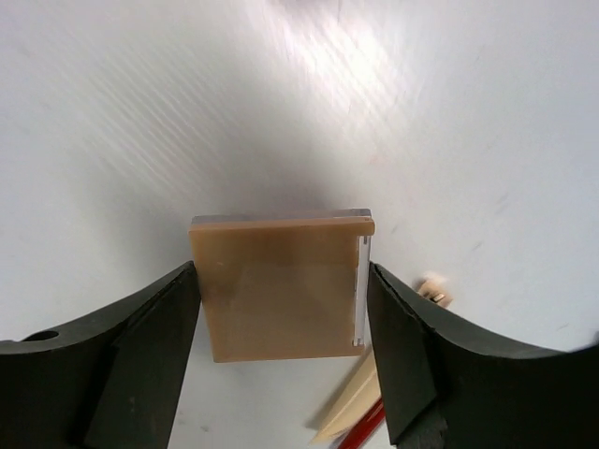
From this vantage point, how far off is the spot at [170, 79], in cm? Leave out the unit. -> 17.5
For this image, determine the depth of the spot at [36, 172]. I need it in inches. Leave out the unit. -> 7.4
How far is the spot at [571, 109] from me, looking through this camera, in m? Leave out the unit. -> 0.184
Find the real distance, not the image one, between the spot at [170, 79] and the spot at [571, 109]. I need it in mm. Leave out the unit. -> 200
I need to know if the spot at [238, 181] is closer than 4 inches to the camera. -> No.
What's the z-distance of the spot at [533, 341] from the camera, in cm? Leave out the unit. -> 23.0
